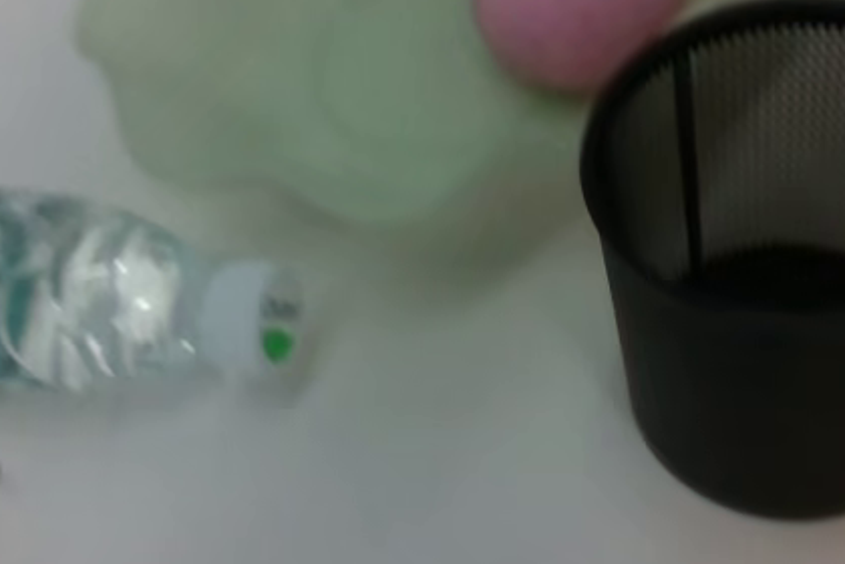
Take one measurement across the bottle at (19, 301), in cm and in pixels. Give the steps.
Physical size ≈ 5.5 cm
Edge pixels: (12, 385), (29, 195)
Apparent size = √((29 - 12)² + (385 - 195)²) = 191 px
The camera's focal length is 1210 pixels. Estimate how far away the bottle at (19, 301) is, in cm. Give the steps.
Depth = focal length · physical size / apparent size = 1210 · 5.5 / 191 = 34.8 cm
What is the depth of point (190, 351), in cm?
33.4
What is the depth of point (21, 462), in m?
0.37
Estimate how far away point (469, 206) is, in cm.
38.7
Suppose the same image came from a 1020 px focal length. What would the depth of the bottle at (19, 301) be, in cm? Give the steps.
Depth = focal length · physical size / apparent size = 1020 · 5.5 / 191 = 29.4 cm
